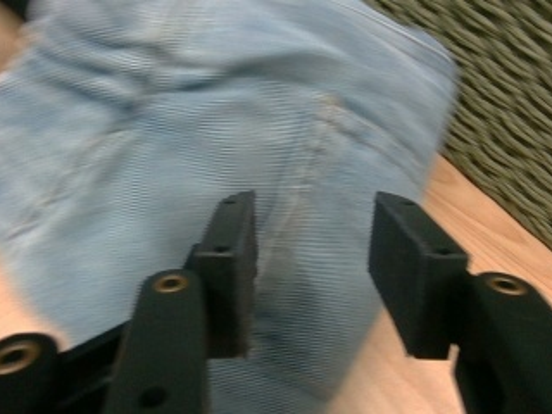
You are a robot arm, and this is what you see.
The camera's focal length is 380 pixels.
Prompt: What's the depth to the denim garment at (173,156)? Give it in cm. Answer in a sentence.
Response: Along the camera's viewing axis, the denim garment at (173,156) is 17.0 cm out.

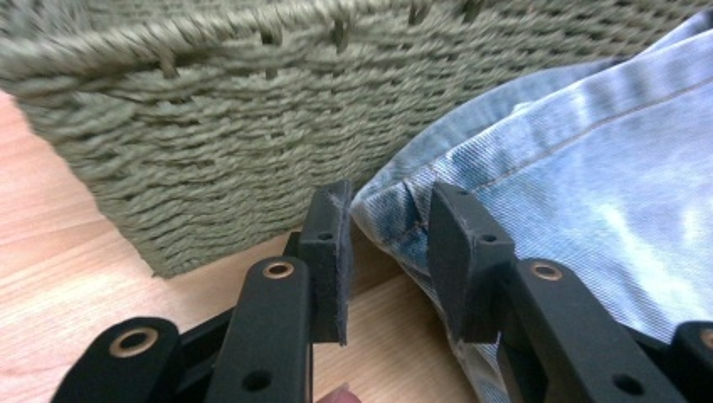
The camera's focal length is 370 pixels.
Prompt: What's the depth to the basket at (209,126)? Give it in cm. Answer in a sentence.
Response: Along the camera's viewing axis, the basket at (209,126) is 11.0 cm out.

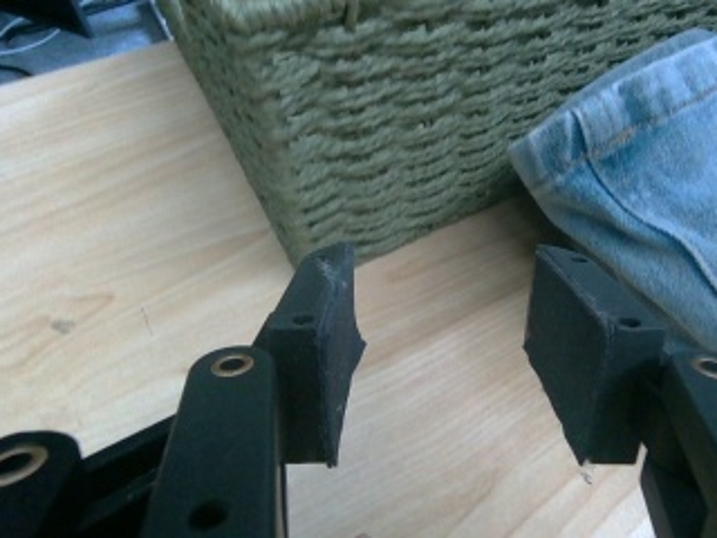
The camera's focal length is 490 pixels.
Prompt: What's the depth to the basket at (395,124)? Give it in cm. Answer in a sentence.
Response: Along the camera's viewing axis, the basket at (395,124) is 16.9 cm out.

